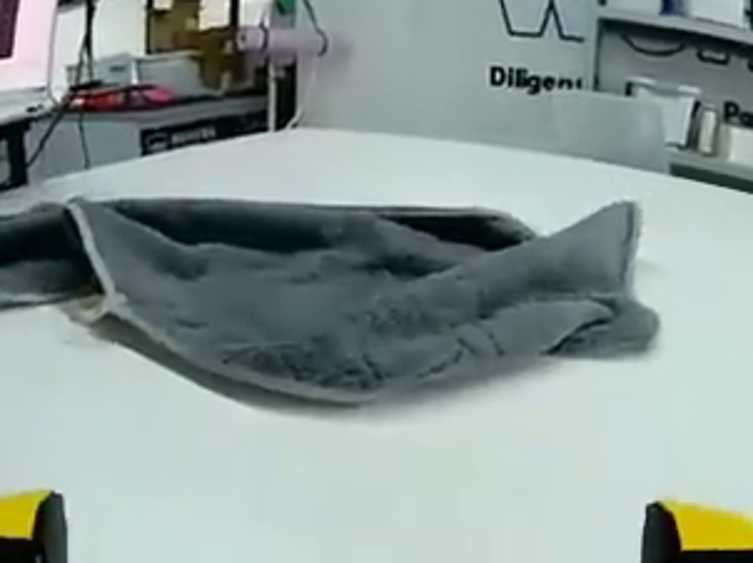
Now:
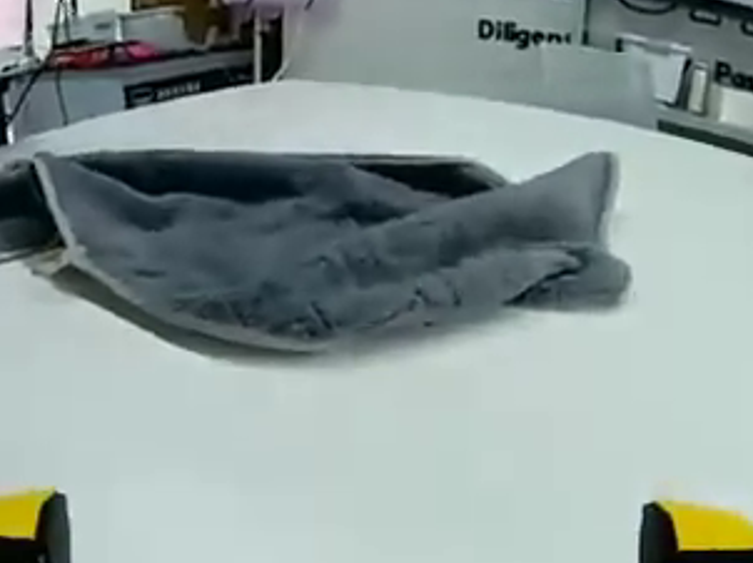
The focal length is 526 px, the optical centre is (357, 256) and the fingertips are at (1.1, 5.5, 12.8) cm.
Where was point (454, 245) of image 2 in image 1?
[491, 297]
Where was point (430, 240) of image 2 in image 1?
[468, 293]
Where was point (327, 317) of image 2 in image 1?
[378, 370]
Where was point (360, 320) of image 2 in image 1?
[408, 372]
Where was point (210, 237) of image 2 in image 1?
[248, 288]
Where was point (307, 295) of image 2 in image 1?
[358, 348]
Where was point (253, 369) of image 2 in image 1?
[296, 419]
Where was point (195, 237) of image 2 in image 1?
[233, 288]
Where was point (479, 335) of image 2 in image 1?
[517, 384]
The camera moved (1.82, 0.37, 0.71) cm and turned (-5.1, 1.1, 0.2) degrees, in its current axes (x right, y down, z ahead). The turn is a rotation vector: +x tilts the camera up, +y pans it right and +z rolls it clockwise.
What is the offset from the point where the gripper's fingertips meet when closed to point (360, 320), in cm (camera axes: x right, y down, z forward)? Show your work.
Same point in image 1: (408, 372)
Lens distortion: small
With the camera's turn undone = (408, 372) rotated by (5.1, -1.1, -0.2) degrees = (397, 323)
Shift in x = 397 − 360 = 37 px
Pixels from centre = 397 − 357 = 40 px
Depth = (focal length × move right − pixels from centre × move ahead) / shift = (526 × 1.82 − 40 × 0.71) / 37 = (957.32 − 28.4) / 37 = 928.92 / 37 = 25.1 cm
Right of the camera = (x − centre x) × depth / focal length = (360 − 357) × 25.1 / 526 = 0.1 cm
Down from the camera = (y − centre y) × depth / focal length = (320 − 256) × 25.1 / 526 = 3.1 cm
Offset = (right, down, depth) − fingertips = (0.1, 3.1, 25.1) − (1.1, 5.5, 12.8) = (-1.0, -2.4, 12.3) cm
Would the fingertips close on that exact spot? no
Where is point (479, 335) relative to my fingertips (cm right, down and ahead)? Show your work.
Same point in image 1: (517, 384)
Lens distortion: too large to triangulate
Depth ≈ 28.3 cm
Right of the camera ≈ 6.8 cm
Down from the camera ≈ 4.3 cm
Offset = (right, down, depth) − fingertips = (6.8, 4.3, 28.3) − (1.1, 5.5, 12.8) = (5.7, -1.2, 15.5) cm
Would the fingertips close on that exact spot? no
